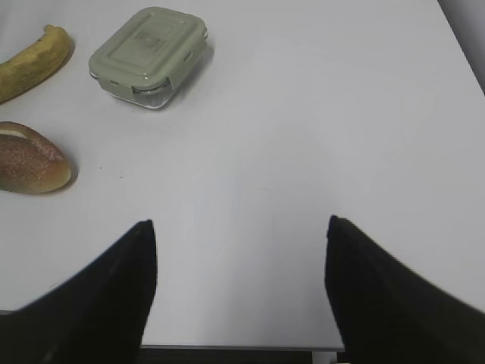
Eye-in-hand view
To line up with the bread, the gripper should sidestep left.
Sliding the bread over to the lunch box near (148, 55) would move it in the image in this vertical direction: up.
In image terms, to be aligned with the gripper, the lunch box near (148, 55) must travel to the right.
